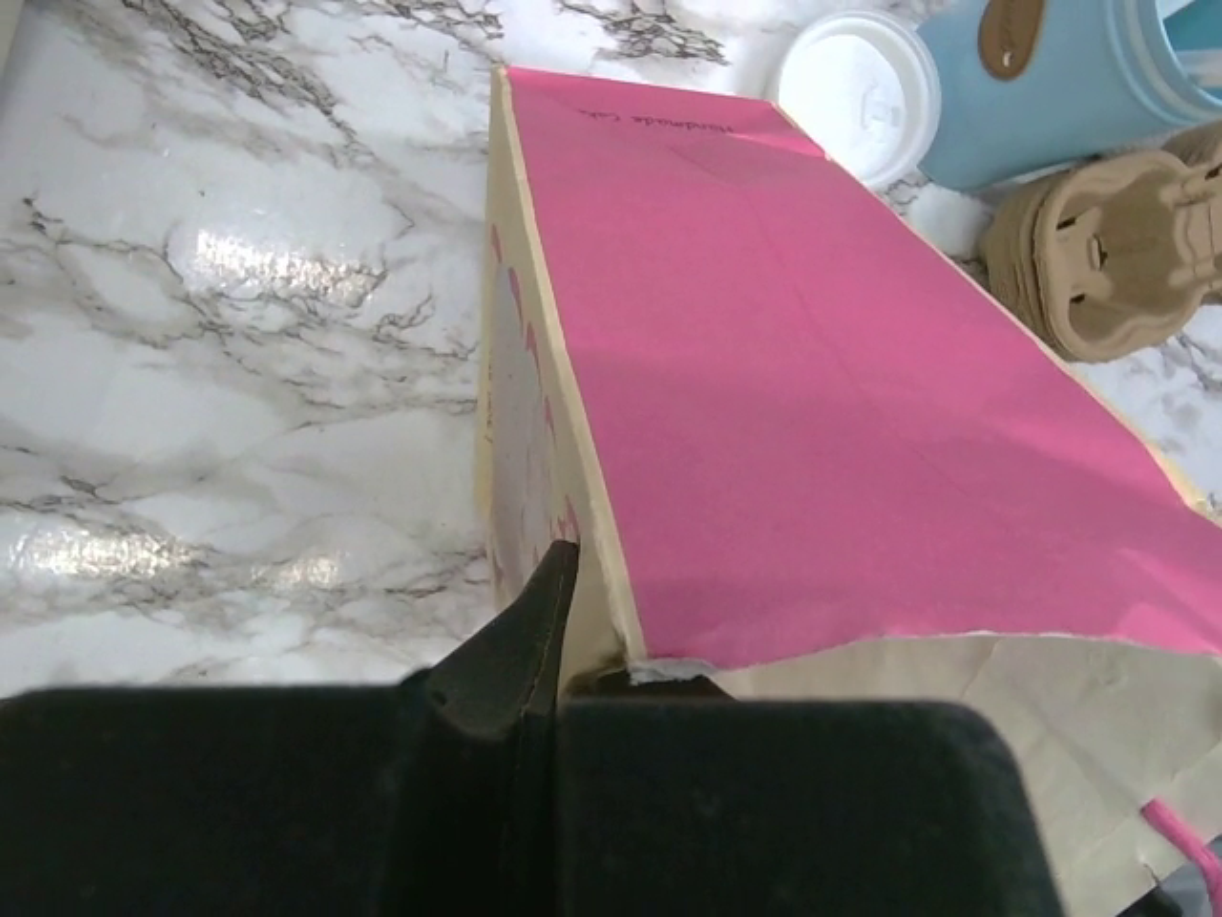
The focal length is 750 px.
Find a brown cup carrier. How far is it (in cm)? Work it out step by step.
Pixel: (1100, 253)
Edges: (1092, 163), (1146, 344)
Size in the image = √((1146 − 1092)² + (344 − 163)²) = 189 px
Actual size ≈ 10.5 cm
Distance from the camera = focal length × actual size / size in the image = 750 × 10.5 / 189 = 41.7 cm
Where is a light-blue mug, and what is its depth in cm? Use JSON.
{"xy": [1104, 85], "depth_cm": 33.1}
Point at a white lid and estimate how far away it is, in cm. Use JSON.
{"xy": [854, 81], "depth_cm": 40.4}
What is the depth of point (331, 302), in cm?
35.8
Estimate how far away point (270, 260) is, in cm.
34.7
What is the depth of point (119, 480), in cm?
33.9
